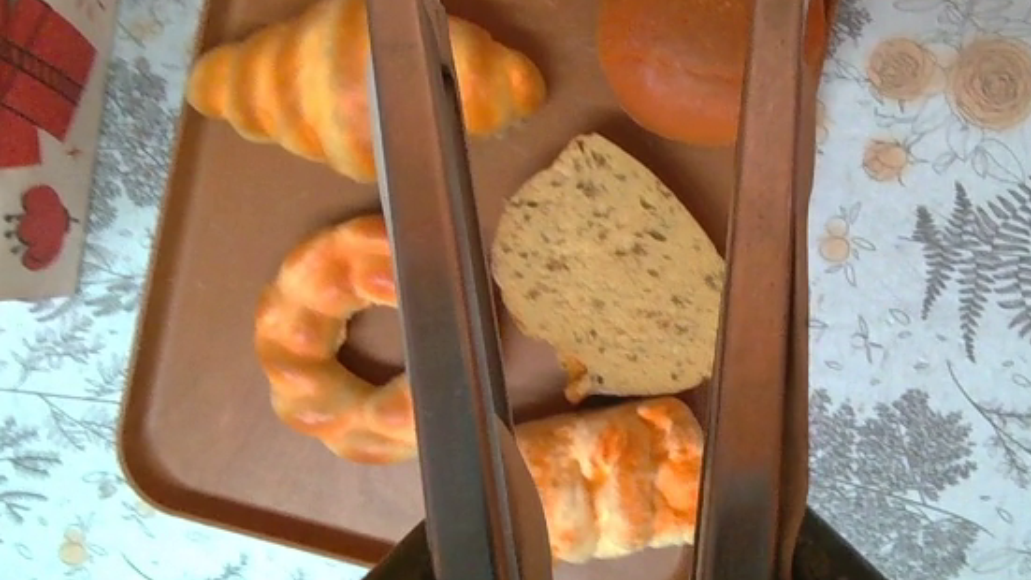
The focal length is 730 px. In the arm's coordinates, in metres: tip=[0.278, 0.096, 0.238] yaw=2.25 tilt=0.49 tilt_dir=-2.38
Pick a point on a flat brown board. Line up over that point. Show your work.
Flat brown board: at (206, 298)
Where the gripper would land: (635, 375)
Error right in the picture: about -0.196 m
Error up in the picture: about 0.035 m
Picture right, in the arm's axes = (cos(yaw), sin(yaw)) = (cos(2.25), sin(2.25)) = (-0.628, 0.778)
Picture up, in the arm's axes = (-sin(yaw), cos(yaw)) = (-0.778, -0.628)
Move = error right * picture right + error up * picture up = -0.196 * (-0.628, 0.778) + 0.035 * (-0.778, -0.628) = (0.096, -0.174) m
Target = tip + move = (0.278, 0.096) + (0.096, -0.174) = (0.374, -0.078) m
Length of the move = sqrt(0.096^2 + (-0.174)^2) = 0.199 m
Lined up before the move (within 0.02 m)? 0.199 >= 0.02, so no
